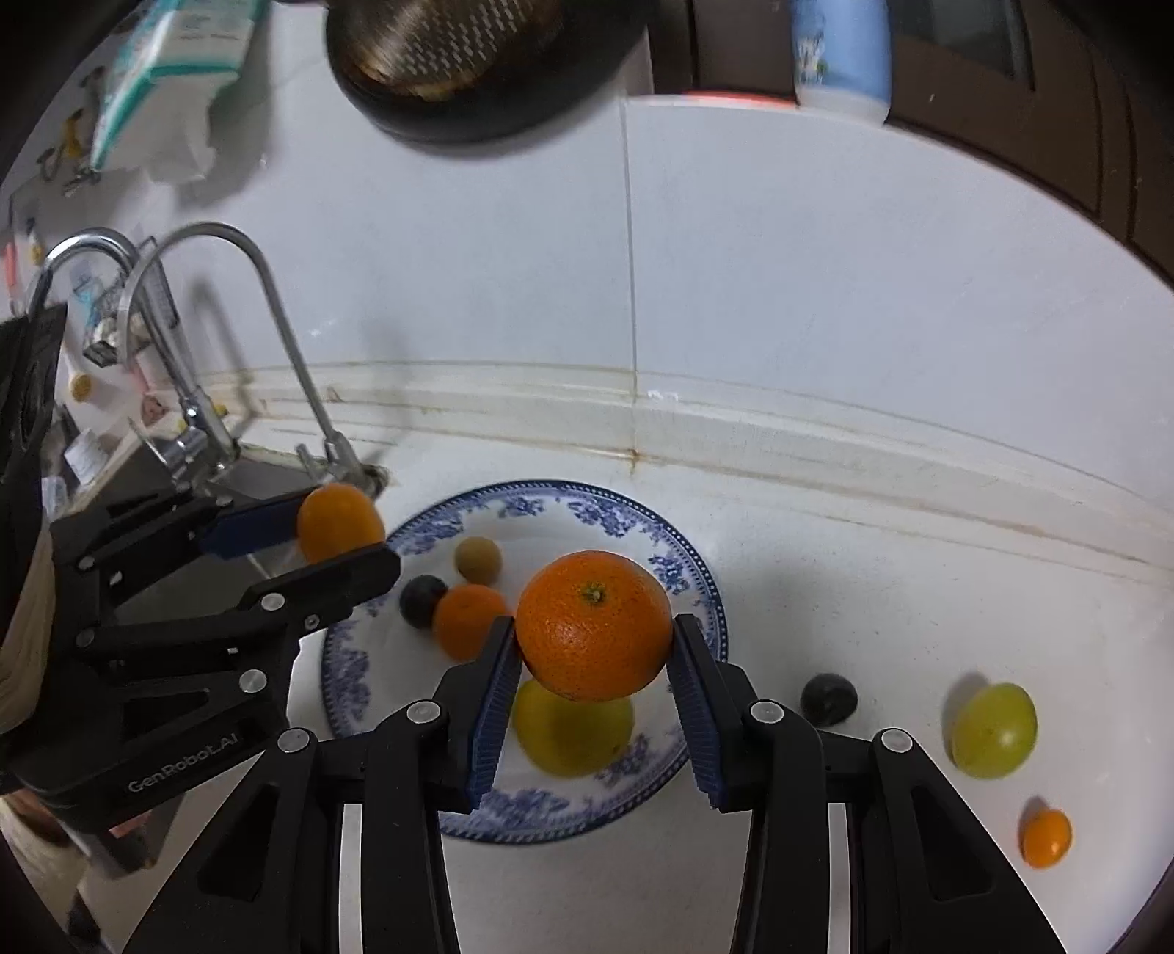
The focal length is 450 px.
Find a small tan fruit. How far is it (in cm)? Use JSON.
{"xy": [478, 560], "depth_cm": 25.0}
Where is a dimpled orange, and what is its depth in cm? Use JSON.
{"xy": [593, 626], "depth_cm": 10.2}
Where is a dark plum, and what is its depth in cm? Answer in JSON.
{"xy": [828, 699], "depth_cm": 17.2}
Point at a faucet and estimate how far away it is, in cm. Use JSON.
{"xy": [304, 378], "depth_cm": 27.3}
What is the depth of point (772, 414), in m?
0.291
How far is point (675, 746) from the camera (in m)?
0.176
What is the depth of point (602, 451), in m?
0.344
